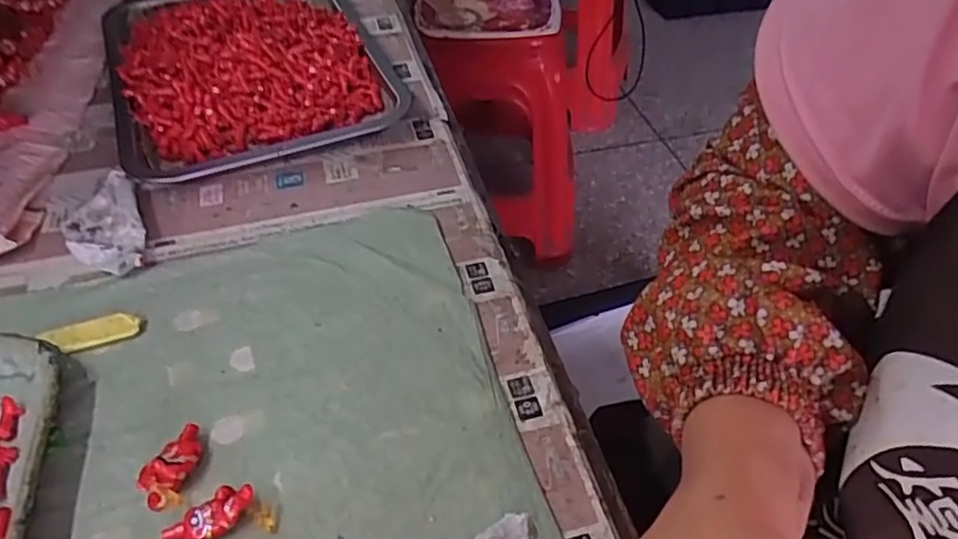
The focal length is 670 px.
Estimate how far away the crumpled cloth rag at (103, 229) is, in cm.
43.9
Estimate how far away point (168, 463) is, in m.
0.319
